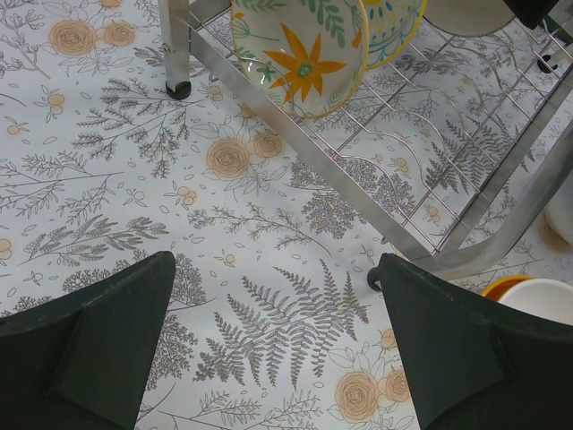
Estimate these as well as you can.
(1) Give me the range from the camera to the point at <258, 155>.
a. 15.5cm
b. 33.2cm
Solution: b. 33.2cm
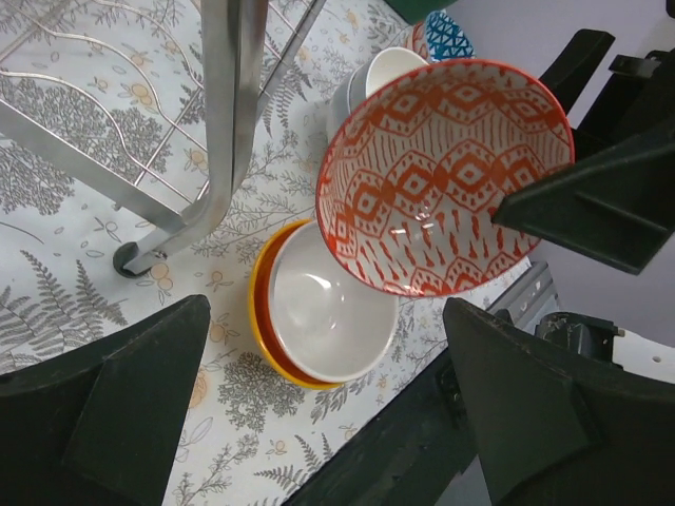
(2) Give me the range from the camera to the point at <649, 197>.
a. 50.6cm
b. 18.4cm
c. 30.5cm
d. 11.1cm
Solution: b. 18.4cm
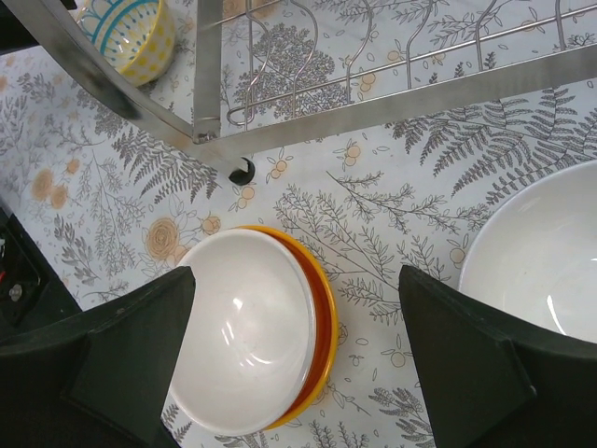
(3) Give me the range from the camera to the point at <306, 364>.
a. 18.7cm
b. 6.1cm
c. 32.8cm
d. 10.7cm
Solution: a. 18.7cm
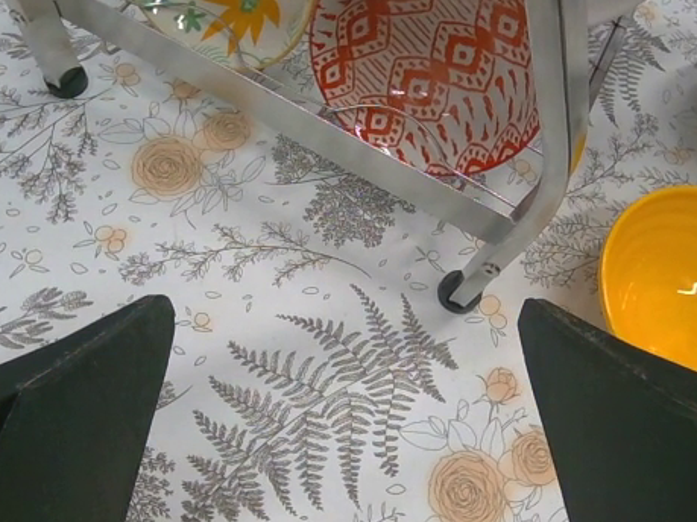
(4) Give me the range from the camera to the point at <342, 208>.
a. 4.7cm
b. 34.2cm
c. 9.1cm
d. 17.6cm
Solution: b. 34.2cm
